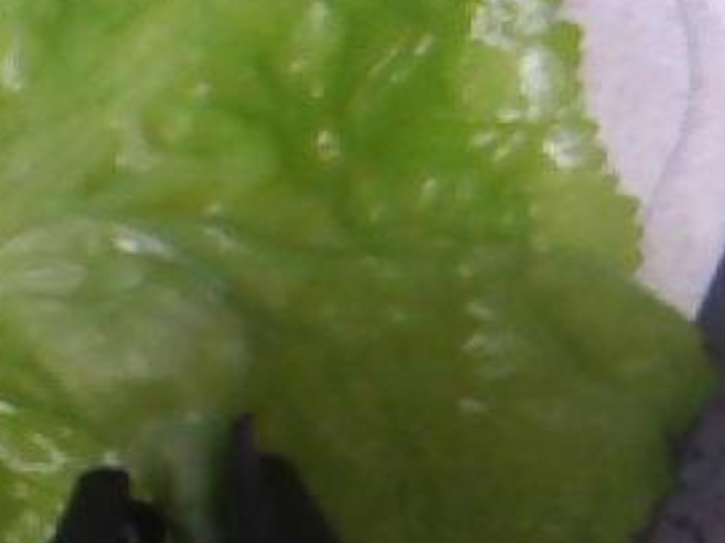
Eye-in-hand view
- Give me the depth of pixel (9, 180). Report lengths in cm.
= 13.9
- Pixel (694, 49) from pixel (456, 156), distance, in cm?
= 3.9
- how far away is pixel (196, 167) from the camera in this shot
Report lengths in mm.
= 144
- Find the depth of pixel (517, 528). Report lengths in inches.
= 5.5
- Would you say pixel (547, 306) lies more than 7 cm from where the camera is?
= Yes.
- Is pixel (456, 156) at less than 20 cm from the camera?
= Yes.
